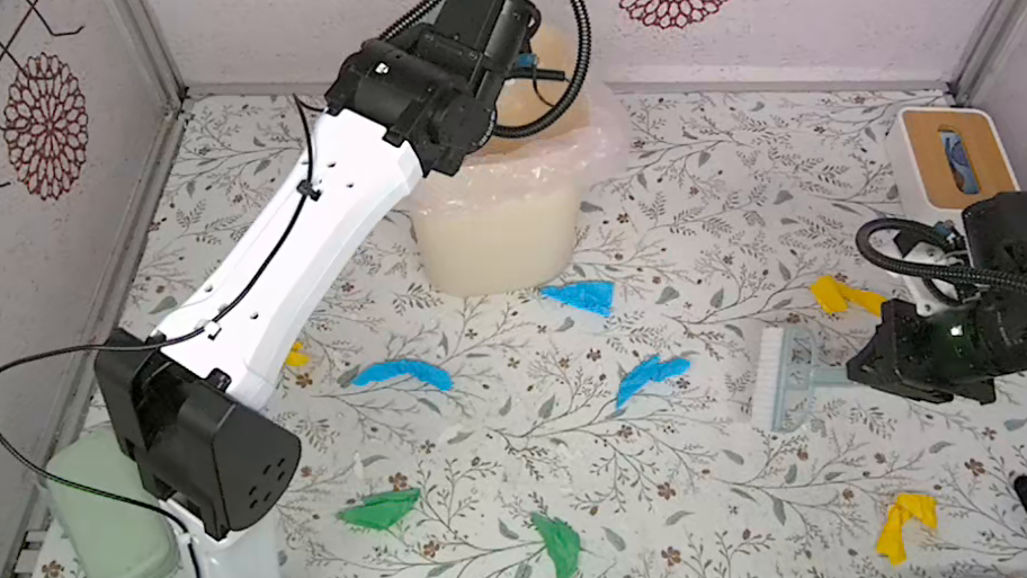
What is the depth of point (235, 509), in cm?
48.8
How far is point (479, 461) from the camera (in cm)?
89.1
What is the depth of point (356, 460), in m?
0.89
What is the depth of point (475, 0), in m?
0.59
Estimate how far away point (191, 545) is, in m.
0.55
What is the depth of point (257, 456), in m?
0.48
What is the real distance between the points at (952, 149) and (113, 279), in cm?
111.8
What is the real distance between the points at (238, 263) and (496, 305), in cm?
55.2
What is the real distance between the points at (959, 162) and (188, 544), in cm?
99.1
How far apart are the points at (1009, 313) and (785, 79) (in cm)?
77.2
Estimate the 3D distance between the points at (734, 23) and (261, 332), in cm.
91.0
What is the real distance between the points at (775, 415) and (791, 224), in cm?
32.2
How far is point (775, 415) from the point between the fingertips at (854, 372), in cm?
11.0
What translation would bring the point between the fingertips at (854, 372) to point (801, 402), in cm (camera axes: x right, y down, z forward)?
0.9, 7.7, 17.8
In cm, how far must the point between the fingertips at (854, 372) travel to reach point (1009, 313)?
22.3
